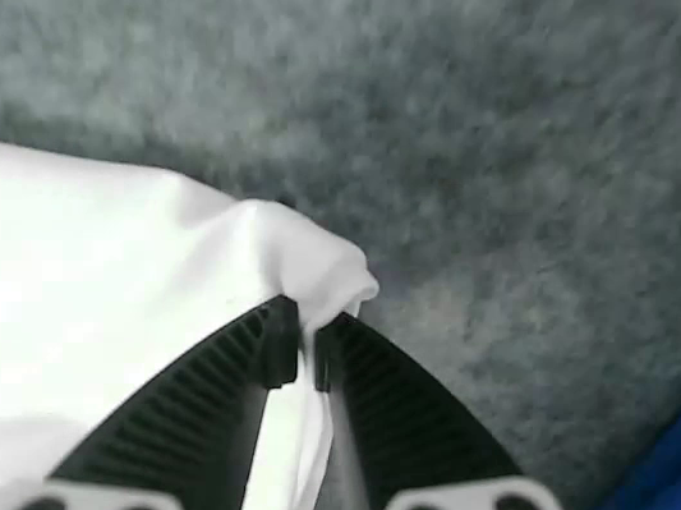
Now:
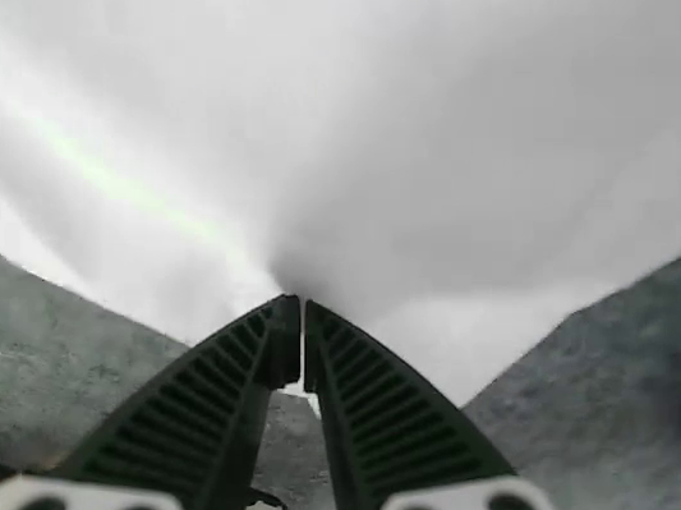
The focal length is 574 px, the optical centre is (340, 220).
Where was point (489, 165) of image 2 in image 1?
hidden
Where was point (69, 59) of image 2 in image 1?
out of view
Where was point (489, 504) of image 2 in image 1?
on the gripper
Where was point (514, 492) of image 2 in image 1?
on the gripper
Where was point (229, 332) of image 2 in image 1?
on the gripper
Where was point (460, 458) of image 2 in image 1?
on the gripper
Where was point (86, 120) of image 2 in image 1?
out of view
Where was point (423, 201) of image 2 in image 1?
hidden
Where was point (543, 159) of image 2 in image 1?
hidden
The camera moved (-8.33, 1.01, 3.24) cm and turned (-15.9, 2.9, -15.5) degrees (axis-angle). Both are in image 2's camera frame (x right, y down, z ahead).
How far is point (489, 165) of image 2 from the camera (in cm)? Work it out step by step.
Match in image 1: hidden, so can't triangulate
Depth ~ 12.2 cm
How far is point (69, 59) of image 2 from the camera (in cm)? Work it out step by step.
Match in image 1: out of view, so can't triangulate
Depth ~ 11.9 cm
